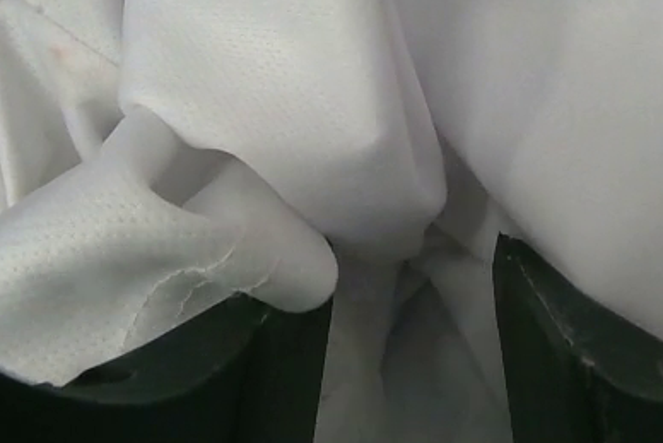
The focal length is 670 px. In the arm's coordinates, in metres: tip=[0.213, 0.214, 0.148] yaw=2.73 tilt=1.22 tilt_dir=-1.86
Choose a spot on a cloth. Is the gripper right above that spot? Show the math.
Cloth: pixel (269, 57)
Where the gripper would land: (411, 252)
Error right in the image ≈ -0.003 m
Error up in the image ≈ 0.019 m
Image right, in the arm's axes = (cos(yaw), sin(yaw)) = (cos(2.73), sin(2.73)) = (-0.916, 0.400)
Image up, in the arm's axes = (-sin(yaw), cos(yaw)) = (-0.400, -0.916)
Move = error right · image right + error up · image up = -0.003 · (-0.916, 0.400) + 0.019 · (-0.400, -0.916) = (-0.005, -0.019) m
Target = tip + move = (0.213, 0.214) + (-0.005, -0.019) = (0.208, 0.195) m
Distance to move = √((-0.005)² + (-0.019)²) = 0.01965 m
Lined up (within 0.02 m)? 0.01965 < 0.02, so yes
